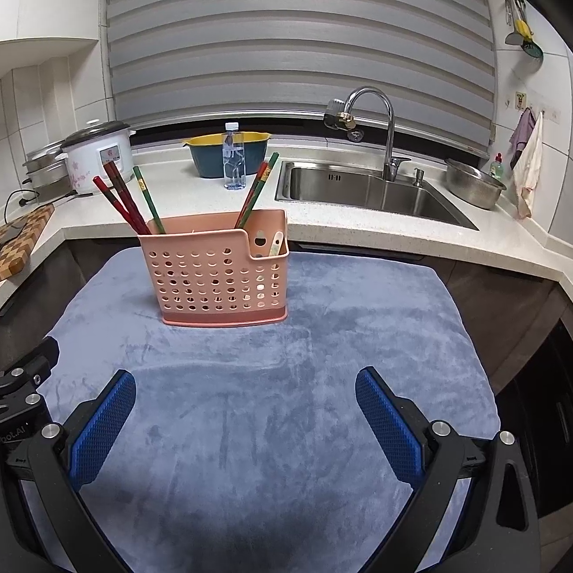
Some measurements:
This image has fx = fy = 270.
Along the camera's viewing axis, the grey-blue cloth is 24.1 cm out.
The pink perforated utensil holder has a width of 17.7 cm.
